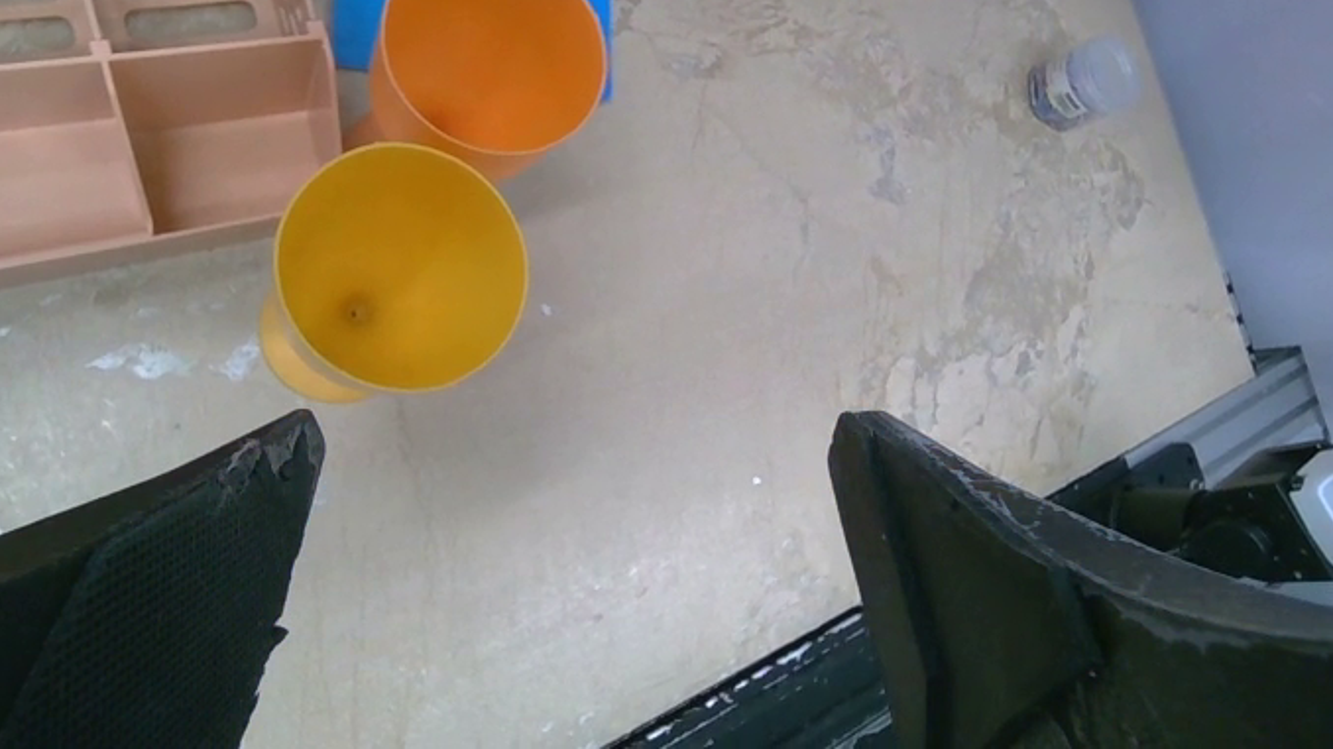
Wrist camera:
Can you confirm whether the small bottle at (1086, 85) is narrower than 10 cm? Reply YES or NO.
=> YES
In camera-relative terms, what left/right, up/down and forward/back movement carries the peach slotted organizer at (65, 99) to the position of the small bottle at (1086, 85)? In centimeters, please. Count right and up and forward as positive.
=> (57.4, 7.6, 29.9)
